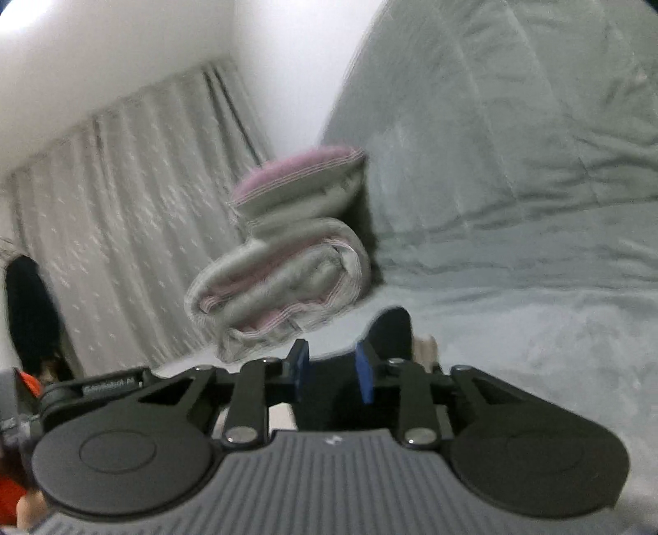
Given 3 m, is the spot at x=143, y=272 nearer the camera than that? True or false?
True
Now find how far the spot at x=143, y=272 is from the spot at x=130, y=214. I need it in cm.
47.5 cm
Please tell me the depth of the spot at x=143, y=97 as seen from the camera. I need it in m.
1.975 m
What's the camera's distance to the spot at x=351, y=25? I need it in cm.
76.1 cm
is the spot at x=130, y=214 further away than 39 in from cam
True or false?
True
